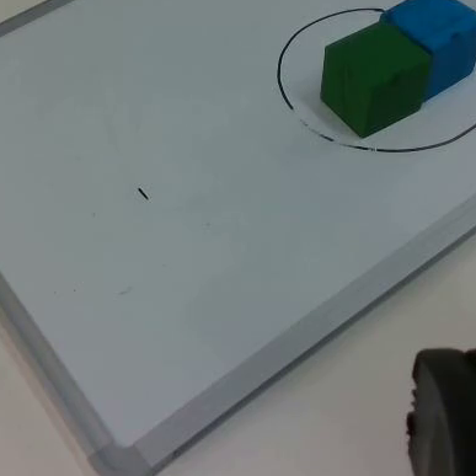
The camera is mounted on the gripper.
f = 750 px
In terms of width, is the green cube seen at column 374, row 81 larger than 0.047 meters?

Yes.

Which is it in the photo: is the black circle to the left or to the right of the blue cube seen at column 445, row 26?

left

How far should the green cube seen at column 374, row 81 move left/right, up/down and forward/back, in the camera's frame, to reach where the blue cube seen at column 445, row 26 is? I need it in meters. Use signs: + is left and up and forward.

-0.053, 0.040, 0.022

